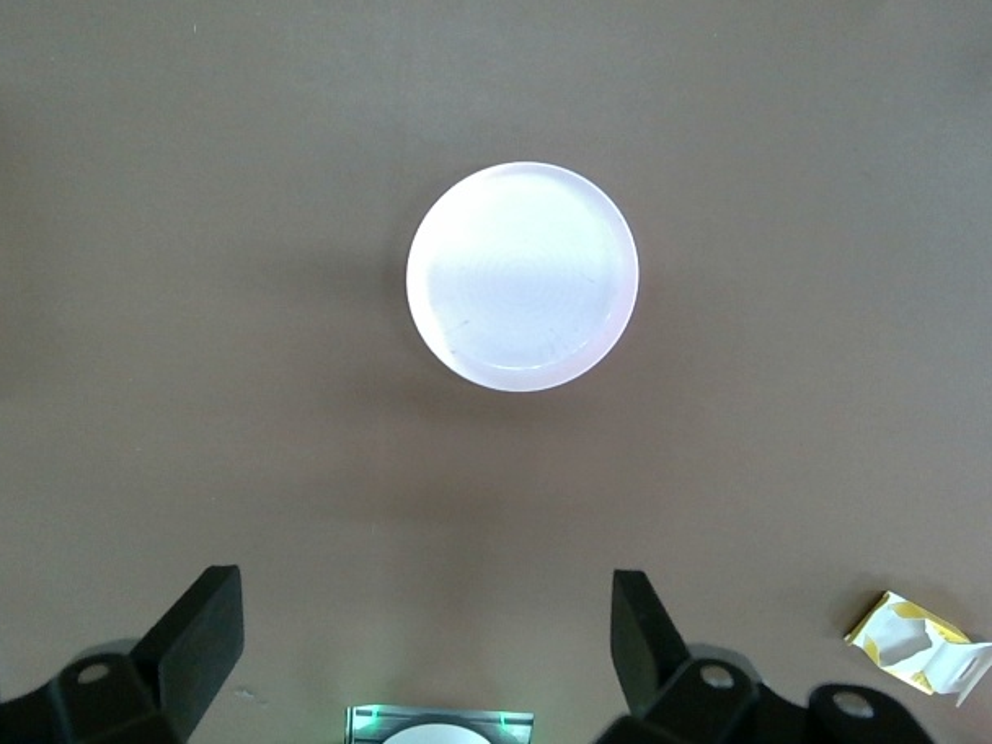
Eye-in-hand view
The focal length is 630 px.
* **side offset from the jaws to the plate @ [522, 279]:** Right 5.4 cm.
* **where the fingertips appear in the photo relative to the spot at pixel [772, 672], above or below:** Above.
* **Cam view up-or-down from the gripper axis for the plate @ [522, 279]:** Up.
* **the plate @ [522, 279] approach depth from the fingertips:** 35.9 cm.
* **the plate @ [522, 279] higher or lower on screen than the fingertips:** Higher.
